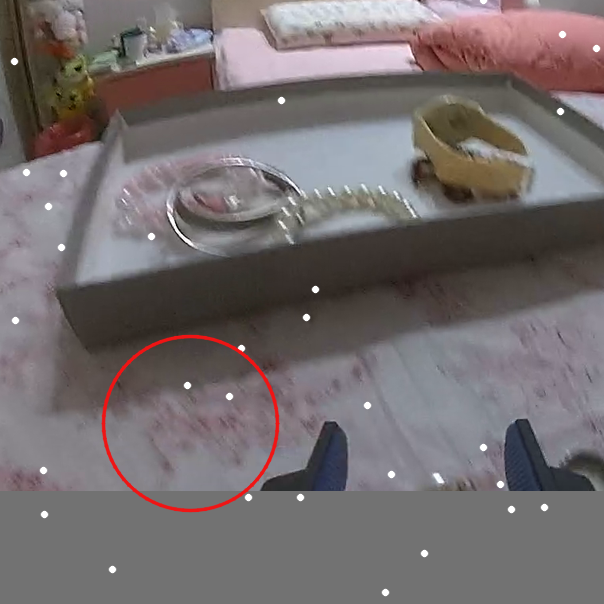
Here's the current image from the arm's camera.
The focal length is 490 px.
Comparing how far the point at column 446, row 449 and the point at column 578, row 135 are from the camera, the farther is the point at column 578, row 135.
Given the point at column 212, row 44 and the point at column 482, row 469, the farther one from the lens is the point at column 212, row 44.
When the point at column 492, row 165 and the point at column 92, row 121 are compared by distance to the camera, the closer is the point at column 492, row 165.
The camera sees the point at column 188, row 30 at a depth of 75.8 inches.
